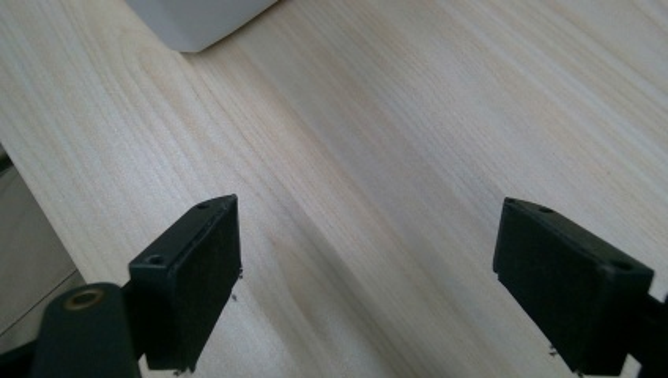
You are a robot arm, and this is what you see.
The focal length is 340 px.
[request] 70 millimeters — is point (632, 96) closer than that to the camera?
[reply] no
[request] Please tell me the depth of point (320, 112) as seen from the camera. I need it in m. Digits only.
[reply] 0.144
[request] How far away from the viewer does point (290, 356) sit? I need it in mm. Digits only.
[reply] 126
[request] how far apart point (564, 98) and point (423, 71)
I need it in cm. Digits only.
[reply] 5.9
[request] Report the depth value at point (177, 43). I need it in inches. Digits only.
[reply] 5.4
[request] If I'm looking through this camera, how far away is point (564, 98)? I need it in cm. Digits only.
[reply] 14.1
